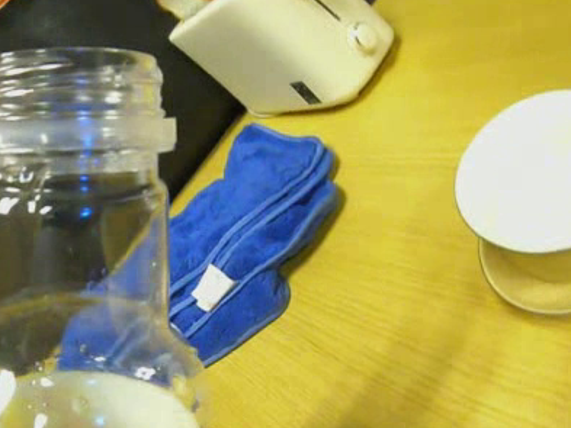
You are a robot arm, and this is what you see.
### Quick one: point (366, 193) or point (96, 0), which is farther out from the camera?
point (96, 0)

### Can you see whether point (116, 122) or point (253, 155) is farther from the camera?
point (253, 155)

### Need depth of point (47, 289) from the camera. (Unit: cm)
7.2

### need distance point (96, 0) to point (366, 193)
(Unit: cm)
37.3

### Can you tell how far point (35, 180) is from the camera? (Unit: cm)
6.9

